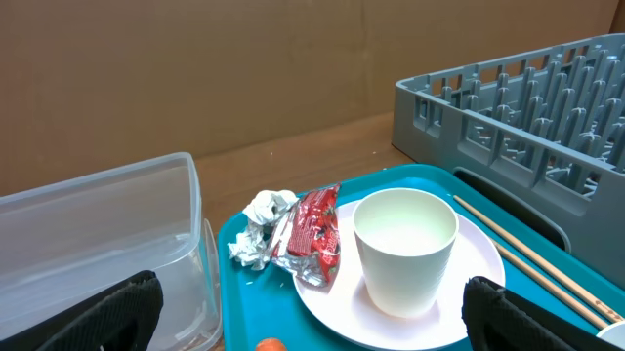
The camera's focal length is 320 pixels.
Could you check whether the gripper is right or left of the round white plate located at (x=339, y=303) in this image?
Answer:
left
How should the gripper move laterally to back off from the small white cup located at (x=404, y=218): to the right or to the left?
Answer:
left
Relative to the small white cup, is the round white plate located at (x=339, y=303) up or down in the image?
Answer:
down
